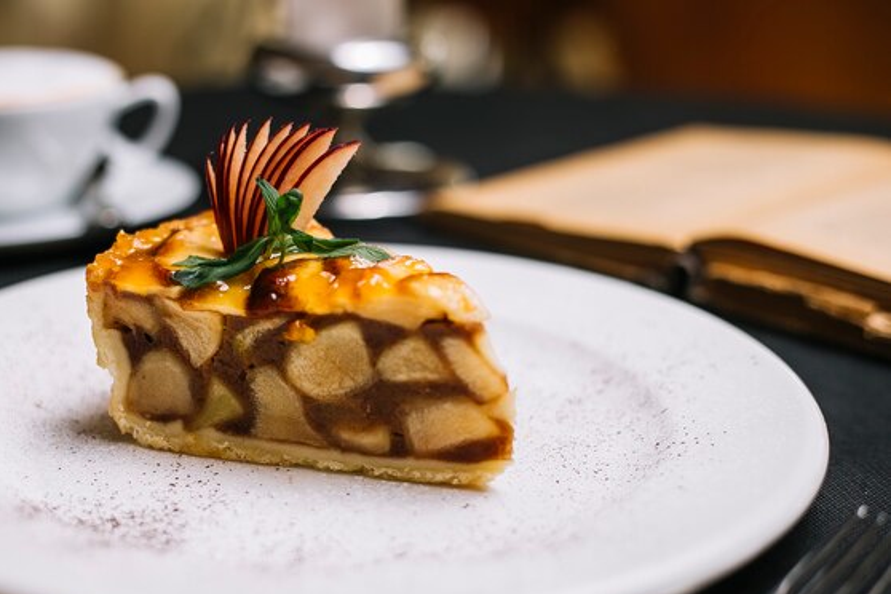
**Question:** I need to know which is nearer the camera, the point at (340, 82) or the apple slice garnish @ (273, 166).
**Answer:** the apple slice garnish @ (273, 166)

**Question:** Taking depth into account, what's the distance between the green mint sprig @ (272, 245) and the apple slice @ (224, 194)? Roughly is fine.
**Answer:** roughly 1 inch

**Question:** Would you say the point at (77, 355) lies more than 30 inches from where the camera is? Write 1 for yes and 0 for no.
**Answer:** 0

